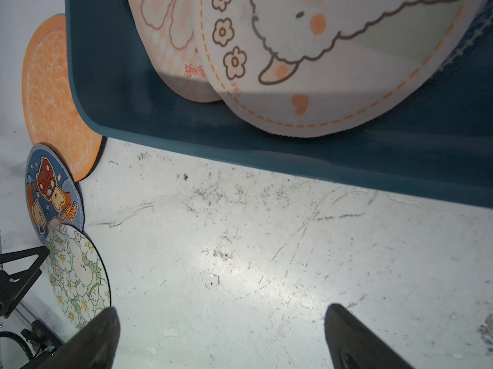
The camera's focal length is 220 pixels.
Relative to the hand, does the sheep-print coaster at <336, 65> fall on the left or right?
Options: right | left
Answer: right
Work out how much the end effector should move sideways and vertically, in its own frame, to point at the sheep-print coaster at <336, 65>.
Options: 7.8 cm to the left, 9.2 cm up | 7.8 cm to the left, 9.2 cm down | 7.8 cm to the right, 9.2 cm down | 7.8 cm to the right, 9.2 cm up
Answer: 7.8 cm to the right, 9.2 cm up
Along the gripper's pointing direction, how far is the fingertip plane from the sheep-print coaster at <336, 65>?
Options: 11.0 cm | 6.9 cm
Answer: 11.0 cm
